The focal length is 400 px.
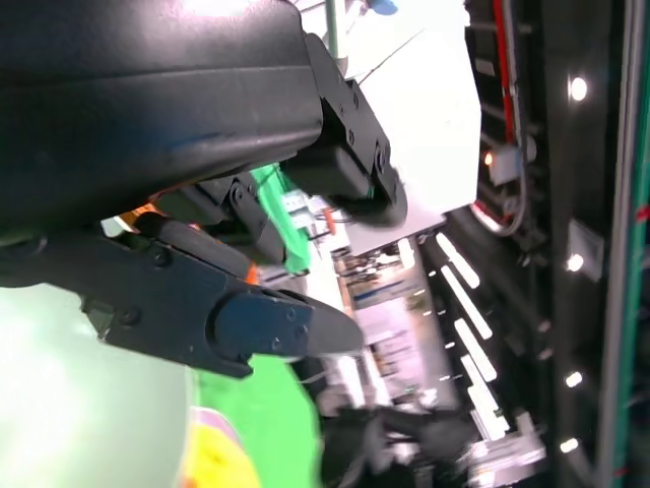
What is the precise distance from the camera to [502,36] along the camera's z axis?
404.2 centimetres

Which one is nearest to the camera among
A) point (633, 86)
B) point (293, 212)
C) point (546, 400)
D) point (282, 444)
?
point (282, 444)

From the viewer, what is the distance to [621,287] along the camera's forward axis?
339.9 cm

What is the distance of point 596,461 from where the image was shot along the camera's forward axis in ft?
15.71

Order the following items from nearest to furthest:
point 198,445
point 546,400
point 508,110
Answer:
point 198,445 < point 508,110 < point 546,400

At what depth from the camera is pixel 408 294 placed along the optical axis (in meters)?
5.86

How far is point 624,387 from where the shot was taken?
13.109 feet

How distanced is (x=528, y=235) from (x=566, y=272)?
818 mm

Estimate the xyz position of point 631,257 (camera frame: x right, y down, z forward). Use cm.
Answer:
(244.7, 10.4, 320.6)

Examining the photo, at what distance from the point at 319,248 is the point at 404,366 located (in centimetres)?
507.0

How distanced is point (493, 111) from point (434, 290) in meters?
2.65

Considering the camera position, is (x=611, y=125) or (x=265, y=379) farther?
(x=611, y=125)

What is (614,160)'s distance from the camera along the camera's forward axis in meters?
3.44

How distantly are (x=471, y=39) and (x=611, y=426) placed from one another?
186.13 inches

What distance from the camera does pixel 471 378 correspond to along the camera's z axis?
601.0 cm

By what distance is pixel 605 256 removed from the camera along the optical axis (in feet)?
12.26

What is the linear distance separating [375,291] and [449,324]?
1325mm

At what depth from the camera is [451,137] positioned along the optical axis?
2298 mm

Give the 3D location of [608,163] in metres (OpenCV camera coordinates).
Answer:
(2.488, -0.734, 3.524)

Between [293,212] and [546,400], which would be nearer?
[293,212]

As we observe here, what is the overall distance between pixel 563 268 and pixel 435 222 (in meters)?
3.77

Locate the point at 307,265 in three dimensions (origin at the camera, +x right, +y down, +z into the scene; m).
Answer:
(-0.069, 0.058, 1.108)

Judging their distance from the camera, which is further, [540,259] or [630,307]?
[540,259]
